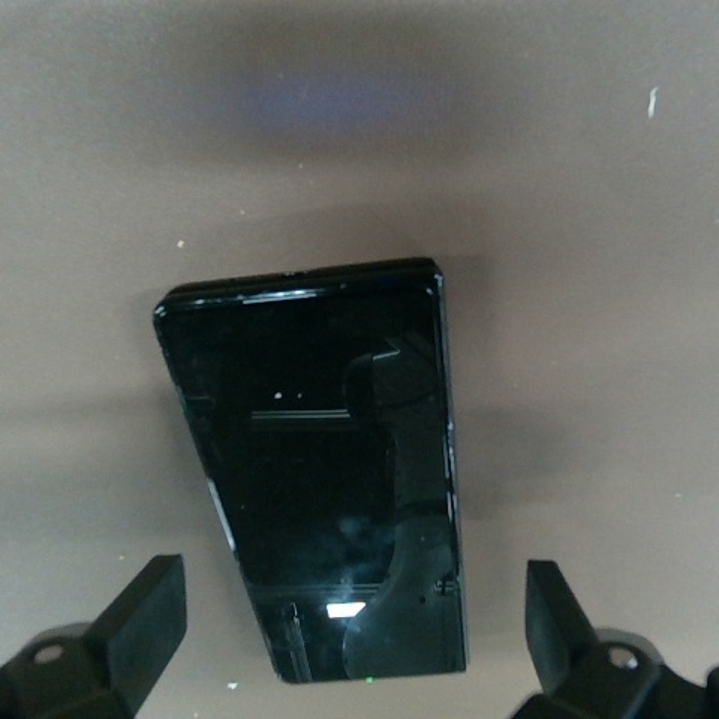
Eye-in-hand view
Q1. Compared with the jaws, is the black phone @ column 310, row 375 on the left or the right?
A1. left

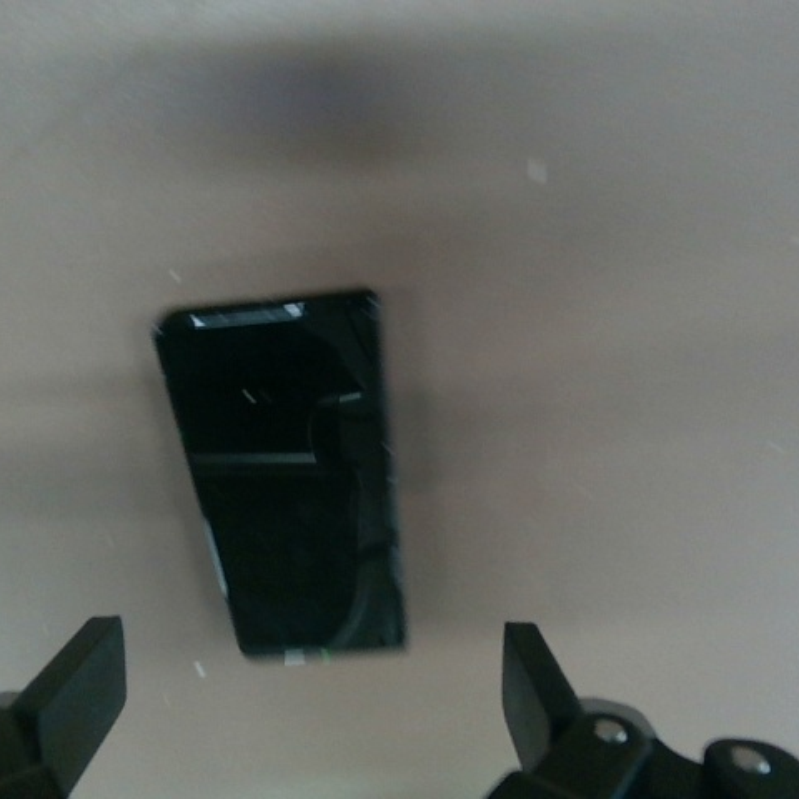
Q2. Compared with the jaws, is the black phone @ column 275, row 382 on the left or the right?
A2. left

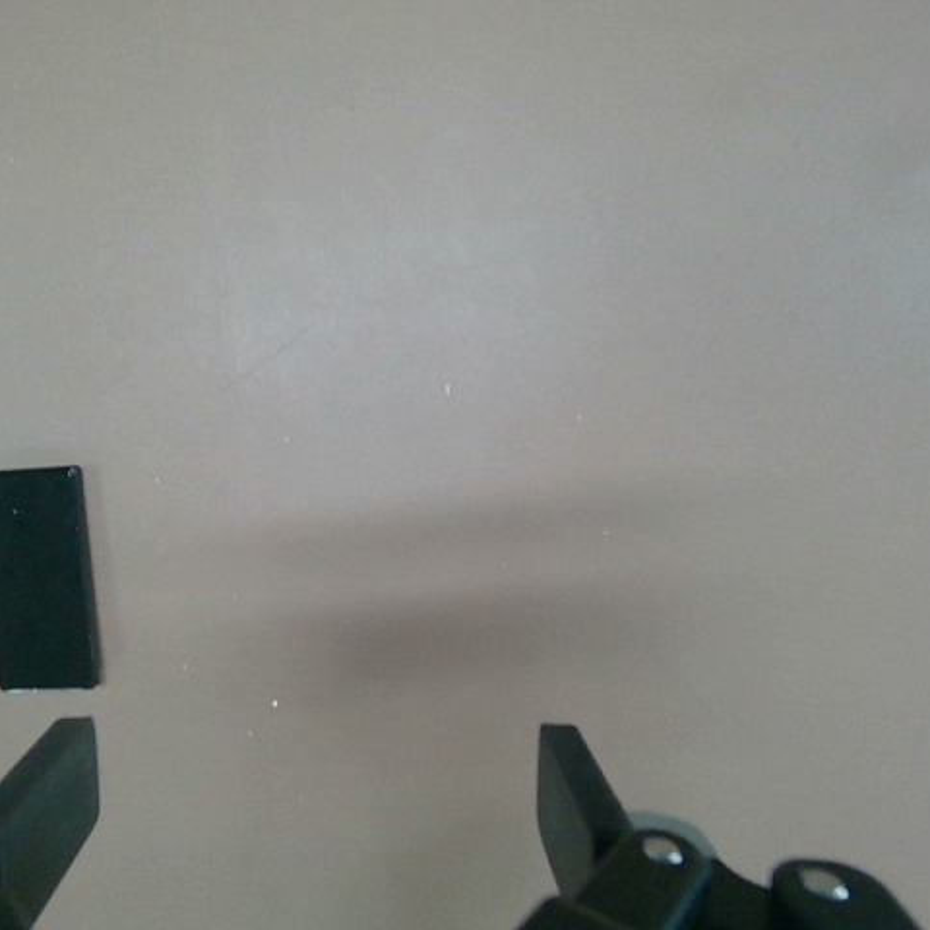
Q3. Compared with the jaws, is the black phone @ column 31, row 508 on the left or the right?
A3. left

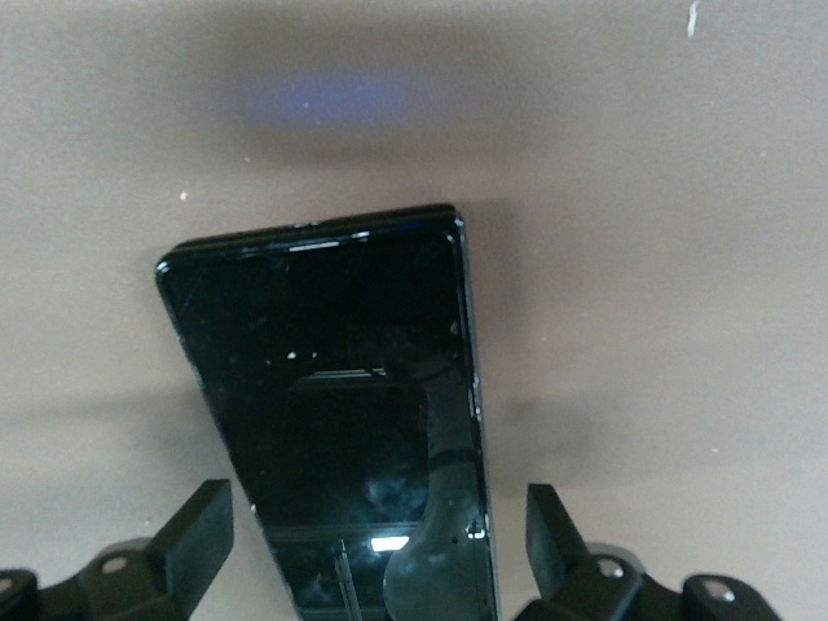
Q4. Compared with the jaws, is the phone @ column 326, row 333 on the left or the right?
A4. left

